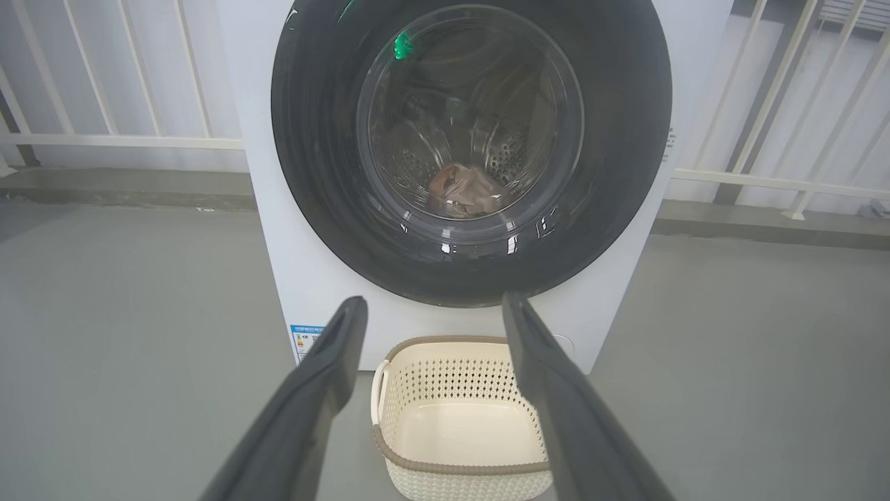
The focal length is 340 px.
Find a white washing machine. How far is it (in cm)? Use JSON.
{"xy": [459, 124], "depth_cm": 49.4}
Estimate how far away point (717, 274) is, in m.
1.033
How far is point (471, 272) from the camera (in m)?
0.487
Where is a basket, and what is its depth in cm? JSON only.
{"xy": [459, 439], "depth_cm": 55.1}
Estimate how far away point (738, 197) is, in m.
1.301
